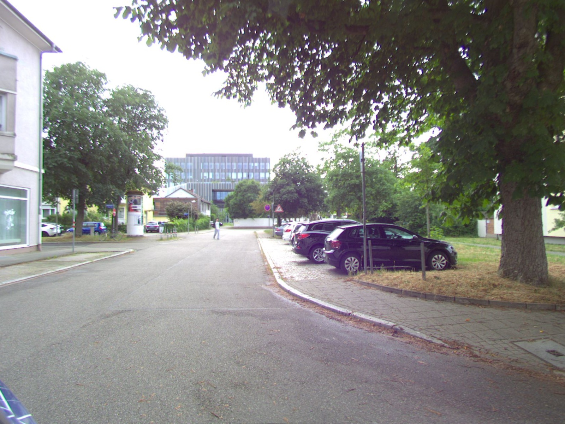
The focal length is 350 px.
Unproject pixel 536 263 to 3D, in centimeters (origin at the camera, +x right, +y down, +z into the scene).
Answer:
(472, 93, 664)

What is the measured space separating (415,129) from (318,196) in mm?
25403

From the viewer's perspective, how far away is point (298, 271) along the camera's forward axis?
37.5ft

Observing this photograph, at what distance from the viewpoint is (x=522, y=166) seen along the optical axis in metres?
5.88

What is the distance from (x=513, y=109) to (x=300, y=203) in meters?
28.5

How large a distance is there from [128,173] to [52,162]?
9519mm

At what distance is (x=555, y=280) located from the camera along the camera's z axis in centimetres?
664

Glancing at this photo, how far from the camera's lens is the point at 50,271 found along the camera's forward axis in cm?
1104

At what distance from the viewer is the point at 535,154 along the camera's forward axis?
5768 millimetres

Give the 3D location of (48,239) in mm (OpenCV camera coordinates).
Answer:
(-18824, 2183, 27994)

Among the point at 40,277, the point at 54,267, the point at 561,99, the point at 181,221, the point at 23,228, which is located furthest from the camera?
the point at 181,221

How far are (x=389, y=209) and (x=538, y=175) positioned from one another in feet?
111

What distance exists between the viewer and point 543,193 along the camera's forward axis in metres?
5.52

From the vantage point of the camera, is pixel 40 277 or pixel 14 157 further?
pixel 14 157

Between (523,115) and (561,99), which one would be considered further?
(523,115)

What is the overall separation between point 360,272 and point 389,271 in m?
1.16

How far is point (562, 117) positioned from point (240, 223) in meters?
71.4

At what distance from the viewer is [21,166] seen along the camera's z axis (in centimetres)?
1580

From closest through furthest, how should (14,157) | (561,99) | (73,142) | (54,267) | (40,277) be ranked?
(561,99) → (40,277) → (54,267) → (14,157) → (73,142)

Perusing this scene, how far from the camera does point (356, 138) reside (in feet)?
31.7

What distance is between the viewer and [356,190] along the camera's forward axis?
26.0 meters

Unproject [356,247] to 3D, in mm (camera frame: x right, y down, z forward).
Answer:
(2102, 969, 10051)

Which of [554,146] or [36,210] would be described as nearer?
[554,146]
